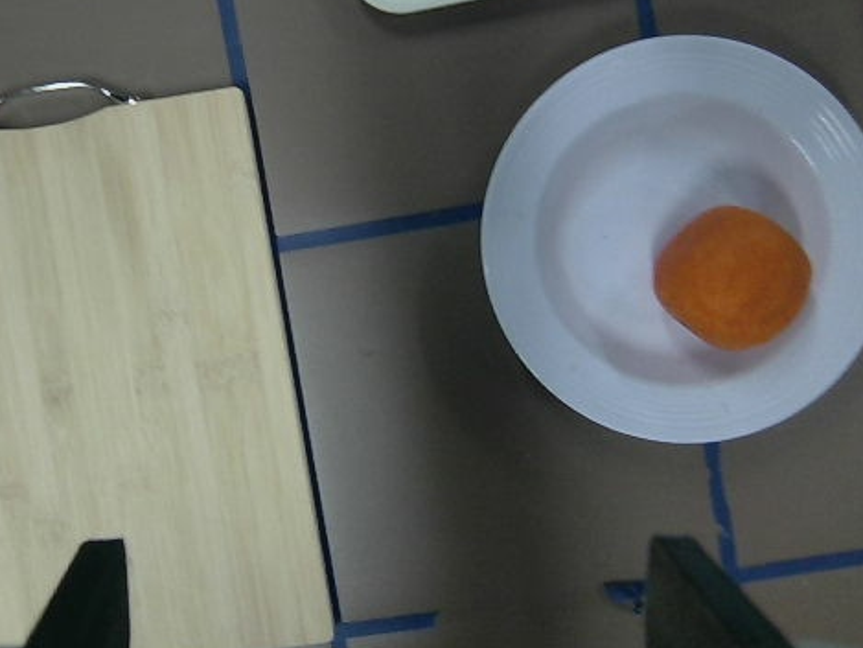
(1) Based on this wrist cam shot, is the orange left of where the TCP is now?
Solution: no
(2) To aim at the round white plate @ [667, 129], where should the TCP go, across and up or down? I need it in cm. A rough figure will do.
Solution: Needs 19 cm to the right and 9 cm up to point at the round white plate.
